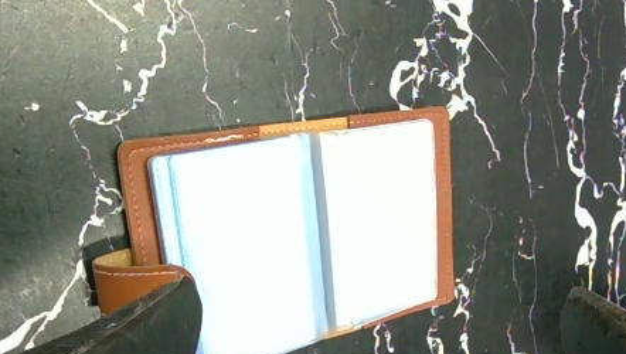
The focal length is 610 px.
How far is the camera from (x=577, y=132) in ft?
1.248

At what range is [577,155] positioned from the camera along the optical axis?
0.383 metres

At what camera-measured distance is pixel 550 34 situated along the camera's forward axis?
356 millimetres

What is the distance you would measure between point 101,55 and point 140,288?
0.085m

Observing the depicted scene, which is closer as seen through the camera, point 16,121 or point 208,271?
point 16,121

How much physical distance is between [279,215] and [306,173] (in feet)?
0.073

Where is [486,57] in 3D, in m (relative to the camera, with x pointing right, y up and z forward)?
(0.095, 0.065, 0.331)

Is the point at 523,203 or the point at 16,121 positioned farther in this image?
the point at 523,203

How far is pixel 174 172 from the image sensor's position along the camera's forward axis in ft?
0.792

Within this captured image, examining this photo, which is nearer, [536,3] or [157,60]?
[157,60]

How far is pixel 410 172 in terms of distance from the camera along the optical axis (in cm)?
29.3

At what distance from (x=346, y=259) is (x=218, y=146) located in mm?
80

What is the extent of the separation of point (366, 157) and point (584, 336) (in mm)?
168

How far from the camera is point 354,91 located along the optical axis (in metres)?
0.290

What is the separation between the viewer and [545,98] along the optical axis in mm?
361

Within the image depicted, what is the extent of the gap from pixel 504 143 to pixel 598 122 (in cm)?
9.3

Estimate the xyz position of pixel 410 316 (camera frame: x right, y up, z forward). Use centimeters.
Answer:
(5.3, -7.6, 32.5)

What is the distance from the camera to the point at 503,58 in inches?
13.33

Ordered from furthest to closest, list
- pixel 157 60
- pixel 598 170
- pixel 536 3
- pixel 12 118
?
pixel 598 170 > pixel 536 3 > pixel 157 60 > pixel 12 118

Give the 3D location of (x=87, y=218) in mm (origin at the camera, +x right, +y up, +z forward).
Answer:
(-82, -16, 236)

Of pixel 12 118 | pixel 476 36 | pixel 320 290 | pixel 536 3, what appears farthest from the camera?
pixel 536 3

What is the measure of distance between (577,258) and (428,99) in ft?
0.569

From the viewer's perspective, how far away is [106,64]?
0.770 feet
